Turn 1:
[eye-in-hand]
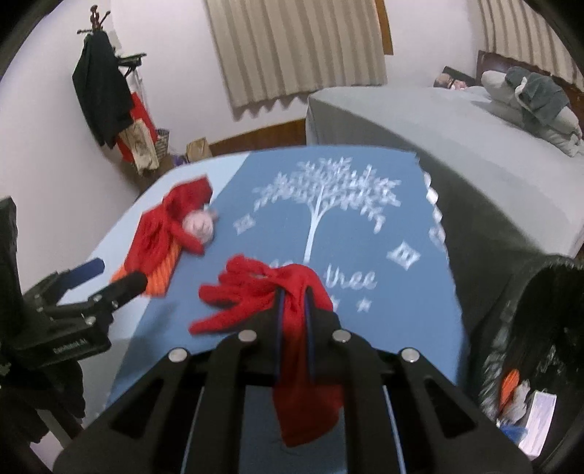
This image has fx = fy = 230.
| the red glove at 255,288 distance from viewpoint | 142 millimetres |
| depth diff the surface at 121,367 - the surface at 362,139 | -731 millimetres |
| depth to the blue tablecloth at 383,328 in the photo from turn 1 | 155 millimetres |
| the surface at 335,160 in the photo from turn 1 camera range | 364 millimetres |
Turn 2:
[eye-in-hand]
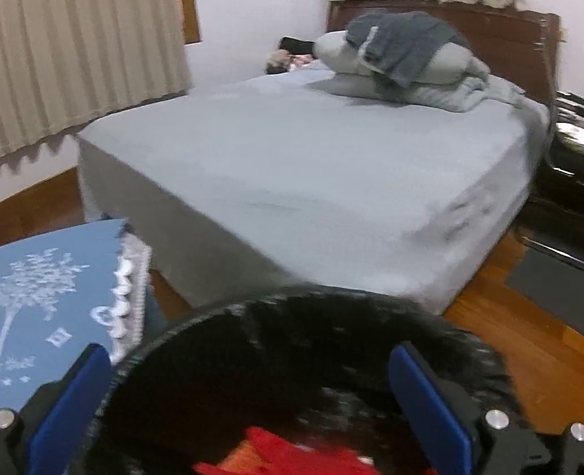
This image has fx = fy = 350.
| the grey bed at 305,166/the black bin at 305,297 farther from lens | the grey bed |
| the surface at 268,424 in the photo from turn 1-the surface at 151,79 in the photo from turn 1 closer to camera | the surface at 268,424 in the photo from turn 1 |
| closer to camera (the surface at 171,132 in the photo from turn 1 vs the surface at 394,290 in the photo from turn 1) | the surface at 394,290 in the photo from turn 1 |
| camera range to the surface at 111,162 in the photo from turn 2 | 1146 millimetres |
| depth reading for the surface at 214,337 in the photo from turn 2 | 321 millimetres |
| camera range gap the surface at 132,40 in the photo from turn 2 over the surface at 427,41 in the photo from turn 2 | 709 millimetres |
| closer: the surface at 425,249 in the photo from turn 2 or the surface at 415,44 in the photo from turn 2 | the surface at 425,249 in the photo from turn 2 |
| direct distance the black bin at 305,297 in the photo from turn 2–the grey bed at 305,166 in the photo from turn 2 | 479 millimetres |
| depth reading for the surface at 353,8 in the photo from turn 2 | 2243 millimetres |
